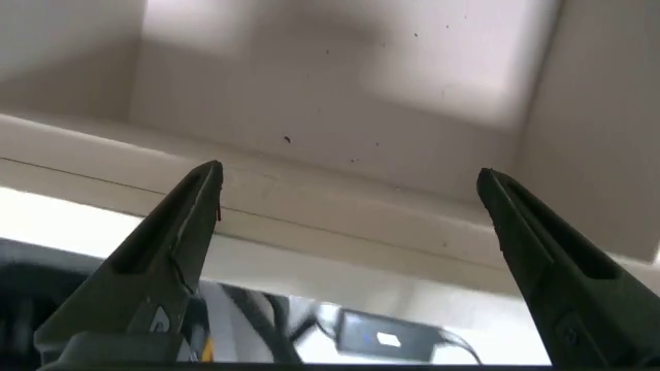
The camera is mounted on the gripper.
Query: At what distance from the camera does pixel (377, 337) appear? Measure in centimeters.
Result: 66 cm
